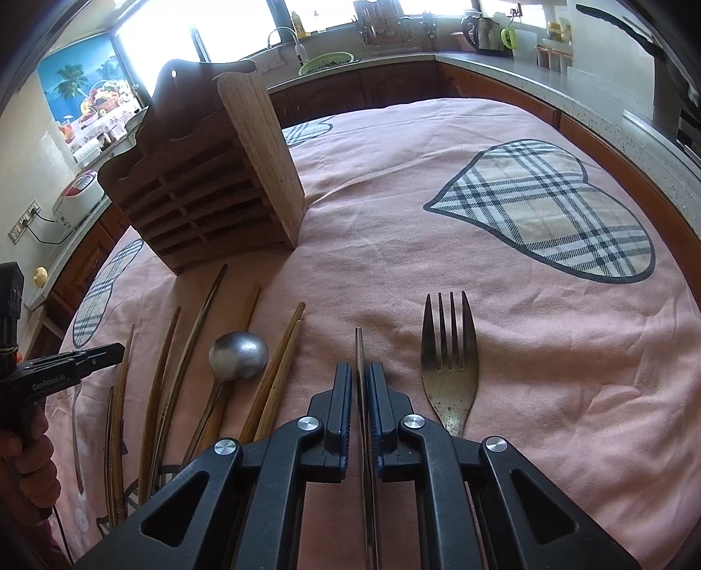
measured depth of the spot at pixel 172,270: 0.224 meters
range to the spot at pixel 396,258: 0.167 meters
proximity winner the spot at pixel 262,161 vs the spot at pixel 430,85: The spot at pixel 262,161
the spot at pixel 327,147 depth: 0.304 meters
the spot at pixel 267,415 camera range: 0.122 meters
